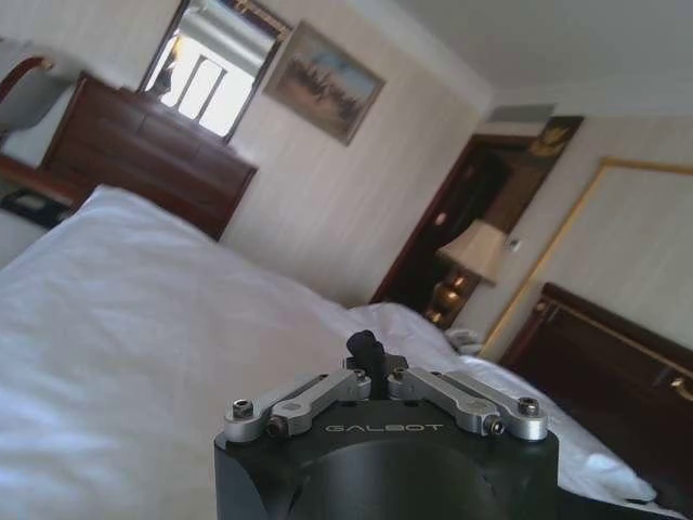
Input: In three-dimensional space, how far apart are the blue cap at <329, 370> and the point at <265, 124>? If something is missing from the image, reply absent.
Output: absent
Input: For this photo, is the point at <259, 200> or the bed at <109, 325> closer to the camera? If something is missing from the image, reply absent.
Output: the bed at <109, 325>
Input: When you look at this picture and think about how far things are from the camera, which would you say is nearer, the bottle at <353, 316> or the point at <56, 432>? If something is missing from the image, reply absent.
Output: absent
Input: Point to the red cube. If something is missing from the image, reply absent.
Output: absent
